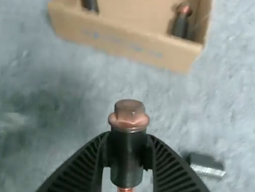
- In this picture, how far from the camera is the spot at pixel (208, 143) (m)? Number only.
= 0.224
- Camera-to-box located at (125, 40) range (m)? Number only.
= 0.222
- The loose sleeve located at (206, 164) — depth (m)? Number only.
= 0.207
